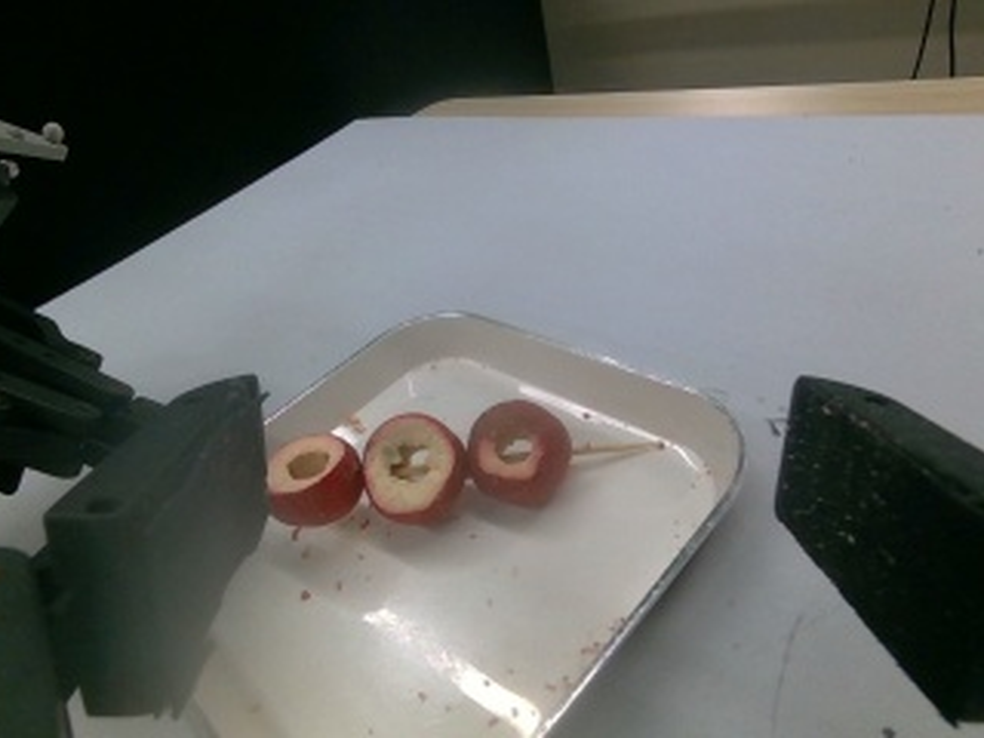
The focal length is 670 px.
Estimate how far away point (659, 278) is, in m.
0.278
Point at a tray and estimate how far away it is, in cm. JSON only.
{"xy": [401, 631], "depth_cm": 17.8}
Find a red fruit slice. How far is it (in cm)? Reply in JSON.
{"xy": [315, 468], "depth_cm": 20.5}
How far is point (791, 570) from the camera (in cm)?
16.3
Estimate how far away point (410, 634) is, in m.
0.176
